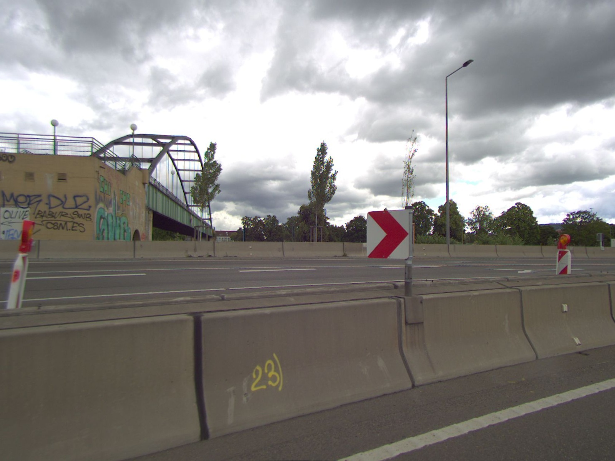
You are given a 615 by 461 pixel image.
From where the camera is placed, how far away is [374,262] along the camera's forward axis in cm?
1642

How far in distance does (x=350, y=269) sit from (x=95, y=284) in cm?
814

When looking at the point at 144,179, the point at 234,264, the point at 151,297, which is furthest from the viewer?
the point at 144,179

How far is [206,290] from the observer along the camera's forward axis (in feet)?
27.8

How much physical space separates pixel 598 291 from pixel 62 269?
520 inches

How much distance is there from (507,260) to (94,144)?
69.7 ft

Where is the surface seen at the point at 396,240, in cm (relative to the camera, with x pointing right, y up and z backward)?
(93, -10, -399)

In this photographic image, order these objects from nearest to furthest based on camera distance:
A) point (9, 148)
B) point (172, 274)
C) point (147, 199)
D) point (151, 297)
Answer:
point (151, 297) < point (172, 274) < point (9, 148) < point (147, 199)

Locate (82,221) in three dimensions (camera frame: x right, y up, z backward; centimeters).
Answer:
(-1037, 41, -1722)

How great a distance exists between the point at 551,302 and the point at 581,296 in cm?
65

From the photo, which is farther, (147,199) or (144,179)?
(147,199)

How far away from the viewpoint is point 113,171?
803 inches

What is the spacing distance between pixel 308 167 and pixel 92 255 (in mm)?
12658

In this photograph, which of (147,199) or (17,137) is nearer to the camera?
(17,137)

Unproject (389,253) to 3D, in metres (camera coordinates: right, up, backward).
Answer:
(0.87, -0.24, -4.03)

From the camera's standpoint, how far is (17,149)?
55.4ft

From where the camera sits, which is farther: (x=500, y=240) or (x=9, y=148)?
(x=500, y=240)

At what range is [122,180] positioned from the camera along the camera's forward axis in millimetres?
22004

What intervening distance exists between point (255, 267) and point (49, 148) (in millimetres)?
11669

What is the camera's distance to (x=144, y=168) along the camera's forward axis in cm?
2633

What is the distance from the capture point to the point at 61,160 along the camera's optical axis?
17049mm

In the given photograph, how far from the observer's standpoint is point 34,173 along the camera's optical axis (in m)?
16.8

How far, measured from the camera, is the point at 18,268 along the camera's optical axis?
3.41 meters
